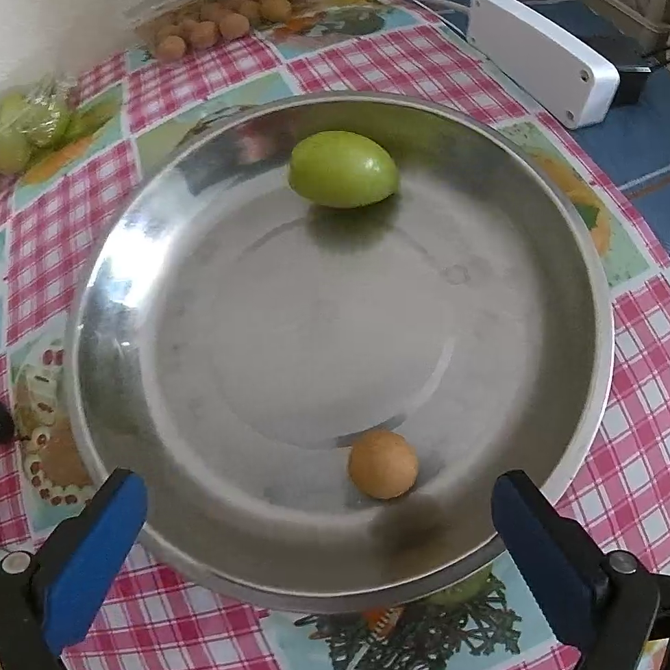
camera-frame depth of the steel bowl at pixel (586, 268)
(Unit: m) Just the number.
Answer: 0.139
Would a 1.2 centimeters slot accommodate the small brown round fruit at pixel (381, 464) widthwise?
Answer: Nope
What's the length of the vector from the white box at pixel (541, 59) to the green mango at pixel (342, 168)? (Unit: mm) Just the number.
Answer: 164
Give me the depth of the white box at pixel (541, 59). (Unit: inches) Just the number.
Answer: 7.3
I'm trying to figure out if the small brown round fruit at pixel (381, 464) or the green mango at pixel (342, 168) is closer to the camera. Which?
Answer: small brown round fruit
